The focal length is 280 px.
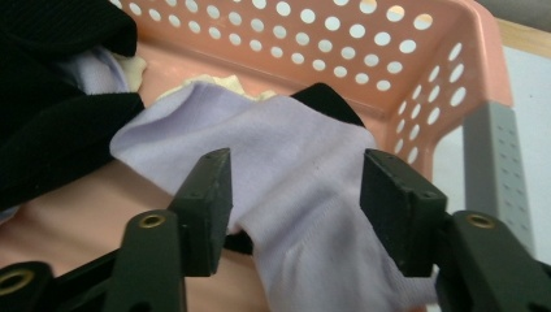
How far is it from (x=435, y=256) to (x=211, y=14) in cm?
17.9

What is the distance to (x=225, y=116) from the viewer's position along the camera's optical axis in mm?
159

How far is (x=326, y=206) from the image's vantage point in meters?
0.12

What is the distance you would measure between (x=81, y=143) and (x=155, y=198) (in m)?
0.05

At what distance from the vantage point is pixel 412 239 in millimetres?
70

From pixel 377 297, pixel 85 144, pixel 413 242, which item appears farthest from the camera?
pixel 85 144

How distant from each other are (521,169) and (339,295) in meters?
0.07

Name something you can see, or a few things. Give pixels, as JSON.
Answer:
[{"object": "cream scrap", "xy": [215, 82]}]

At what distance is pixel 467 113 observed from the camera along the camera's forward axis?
114 mm

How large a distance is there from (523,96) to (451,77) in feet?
0.49

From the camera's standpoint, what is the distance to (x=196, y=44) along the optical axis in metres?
0.20

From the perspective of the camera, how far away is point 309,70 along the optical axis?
193 mm

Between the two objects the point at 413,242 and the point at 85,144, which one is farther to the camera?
the point at 85,144

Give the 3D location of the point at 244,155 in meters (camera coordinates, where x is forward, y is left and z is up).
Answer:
(0.140, 0.015, 0.000)

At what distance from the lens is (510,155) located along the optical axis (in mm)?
94

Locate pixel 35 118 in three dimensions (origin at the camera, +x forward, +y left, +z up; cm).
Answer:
(10.9, 9.3, 1.4)

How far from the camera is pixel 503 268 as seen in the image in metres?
0.05

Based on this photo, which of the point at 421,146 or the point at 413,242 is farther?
the point at 421,146
